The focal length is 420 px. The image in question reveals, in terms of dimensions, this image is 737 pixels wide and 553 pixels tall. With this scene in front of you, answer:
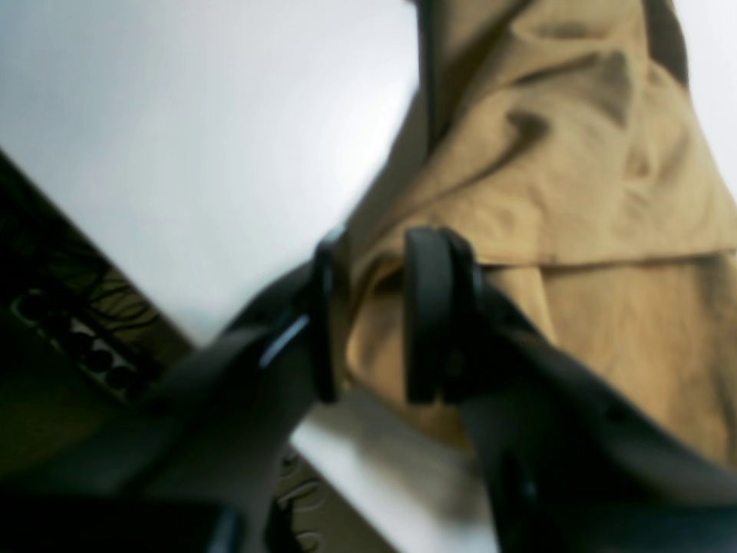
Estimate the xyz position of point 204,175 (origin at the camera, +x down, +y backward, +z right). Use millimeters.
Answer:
(-37, -154, -59)

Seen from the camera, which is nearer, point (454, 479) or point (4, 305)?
point (454, 479)

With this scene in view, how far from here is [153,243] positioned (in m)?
0.147

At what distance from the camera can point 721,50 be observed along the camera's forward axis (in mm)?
301

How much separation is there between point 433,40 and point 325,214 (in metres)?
0.099

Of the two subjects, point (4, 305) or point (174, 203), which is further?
point (4, 305)

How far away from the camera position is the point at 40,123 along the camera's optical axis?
134mm

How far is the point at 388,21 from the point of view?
0.607 feet

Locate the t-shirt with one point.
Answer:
[574, 193]

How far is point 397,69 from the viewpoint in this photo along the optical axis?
0.187 meters

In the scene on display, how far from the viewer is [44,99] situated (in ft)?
0.440

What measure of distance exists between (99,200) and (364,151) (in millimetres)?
99

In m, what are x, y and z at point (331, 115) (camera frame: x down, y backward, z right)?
(-0.066, -0.173, -0.015)

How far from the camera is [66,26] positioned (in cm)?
13.7

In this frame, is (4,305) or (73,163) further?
(4,305)

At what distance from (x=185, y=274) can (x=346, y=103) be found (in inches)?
3.73

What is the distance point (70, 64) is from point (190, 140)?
41 millimetres

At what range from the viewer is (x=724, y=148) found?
29.4 cm
